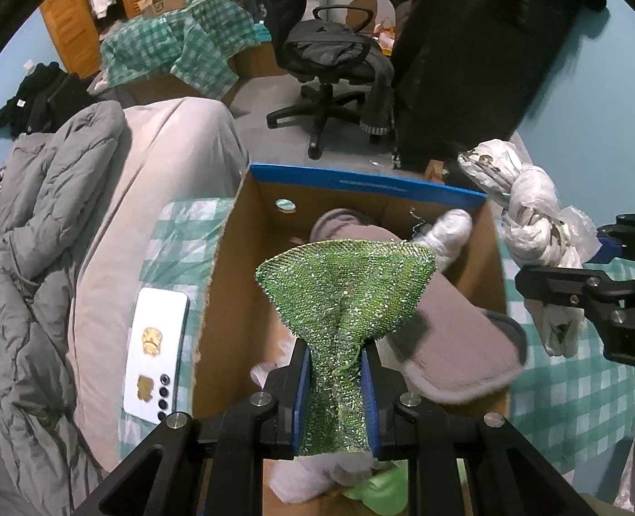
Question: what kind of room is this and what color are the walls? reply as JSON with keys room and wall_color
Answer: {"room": "bedroom", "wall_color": "light blue"}

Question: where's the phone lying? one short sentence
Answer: The phone is lying on the green and white checkered cloth, to the left of the cardboard box.

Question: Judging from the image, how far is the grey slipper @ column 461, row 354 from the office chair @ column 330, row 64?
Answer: Approximately 107.2 cm.

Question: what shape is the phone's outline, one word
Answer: rectangular

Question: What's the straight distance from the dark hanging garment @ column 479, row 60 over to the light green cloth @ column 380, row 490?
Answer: It comes to 110.8 cm.

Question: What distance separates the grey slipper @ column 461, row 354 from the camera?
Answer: About 12.2 cm from the camera.

